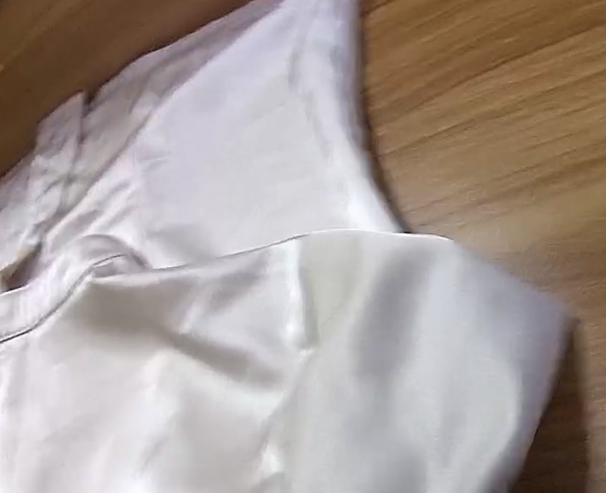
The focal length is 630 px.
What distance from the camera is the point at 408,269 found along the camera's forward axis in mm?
171

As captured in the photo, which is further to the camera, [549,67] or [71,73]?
[71,73]

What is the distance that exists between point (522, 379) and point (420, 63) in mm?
199

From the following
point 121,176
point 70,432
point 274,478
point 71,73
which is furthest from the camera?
point 71,73

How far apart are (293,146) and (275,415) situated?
0.14m

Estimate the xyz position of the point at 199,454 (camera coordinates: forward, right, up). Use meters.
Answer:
(0.254, -0.045, -0.083)

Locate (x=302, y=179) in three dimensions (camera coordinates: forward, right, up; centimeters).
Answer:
(29.6, -0.1, 3.1)

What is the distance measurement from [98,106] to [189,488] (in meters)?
0.35

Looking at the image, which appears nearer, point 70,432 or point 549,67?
point 549,67

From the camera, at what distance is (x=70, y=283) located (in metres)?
0.37

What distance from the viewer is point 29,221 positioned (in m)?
0.46

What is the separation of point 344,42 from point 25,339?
255 mm

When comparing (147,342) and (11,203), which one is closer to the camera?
(147,342)

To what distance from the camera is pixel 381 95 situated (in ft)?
1.01

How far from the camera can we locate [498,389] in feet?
0.49

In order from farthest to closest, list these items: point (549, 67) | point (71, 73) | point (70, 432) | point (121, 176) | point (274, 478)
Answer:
point (71, 73) > point (121, 176) > point (70, 432) > point (549, 67) > point (274, 478)

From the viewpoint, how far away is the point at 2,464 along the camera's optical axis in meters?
0.34

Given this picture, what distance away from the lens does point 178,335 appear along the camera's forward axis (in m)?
0.29

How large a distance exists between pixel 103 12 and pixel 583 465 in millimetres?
448

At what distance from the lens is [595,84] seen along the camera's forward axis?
24.0 cm

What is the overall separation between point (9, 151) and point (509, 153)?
1.550 feet

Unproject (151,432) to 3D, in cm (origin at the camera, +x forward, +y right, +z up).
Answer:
(27.7, -7.1, -8.0)

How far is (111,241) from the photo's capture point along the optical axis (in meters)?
0.37
